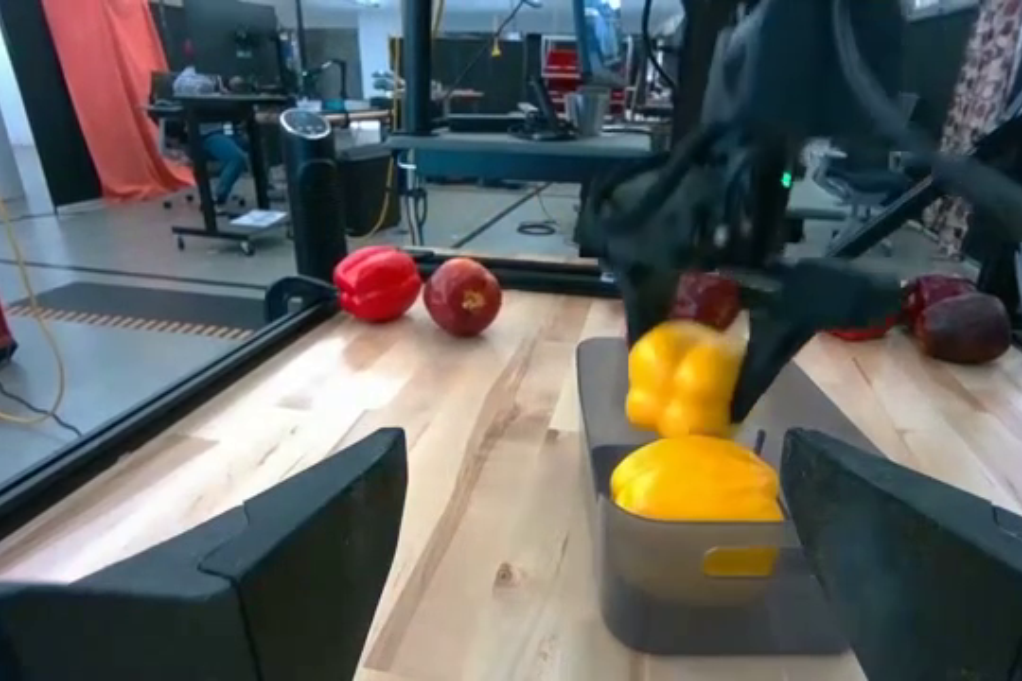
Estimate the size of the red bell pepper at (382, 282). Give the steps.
Actual size ≈ 8.5 cm
Opposite edges: (339, 294), (418, 273)
Apparent size = √((418 - 339)² + (294 - 273)²) = 82 px
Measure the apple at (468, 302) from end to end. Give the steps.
Actual size ≈ 7.3 cm
Opposite edges: (436, 270), (488, 323)
Apparent size = √((488 - 436)² + (323 - 270)²) = 74 px
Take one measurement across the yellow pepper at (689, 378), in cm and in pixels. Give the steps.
Actual size ≈ 6.0 cm
Opposite edges: (630, 376), (736, 381)
Apparent size = √((736 - 630)² + (381 - 376)²) = 106 px
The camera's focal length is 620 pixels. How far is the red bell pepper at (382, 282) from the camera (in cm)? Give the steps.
Distance = focal length · actual size / apparent size = 620 · 8.5 / 82 = 64.3 cm
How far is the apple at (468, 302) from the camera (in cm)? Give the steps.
Distance = focal length · actual size / apparent size = 620 · 7.3 / 74 = 61.2 cm
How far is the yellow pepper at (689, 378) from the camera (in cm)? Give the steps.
Distance = focal length · actual size / apparent size = 620 · 6.0 / 106 = 35.1 cm
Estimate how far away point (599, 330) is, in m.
0.655
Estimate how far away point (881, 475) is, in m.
0.084
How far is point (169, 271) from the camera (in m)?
3.634
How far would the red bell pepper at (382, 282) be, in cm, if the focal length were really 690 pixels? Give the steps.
Distance = focal length · actual size / apparent size = 690 · 8.5 / 82 = 71.5 cm
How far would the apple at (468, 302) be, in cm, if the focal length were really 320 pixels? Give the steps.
Distance = focal length · actual size / apparent size = 320 · 7.3 / 74 = 31.6 cm
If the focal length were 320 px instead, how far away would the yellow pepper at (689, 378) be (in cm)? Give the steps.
Distance = focal length · actual size / apparent size = 320 · 6.0 / 106 = 18.1 cm
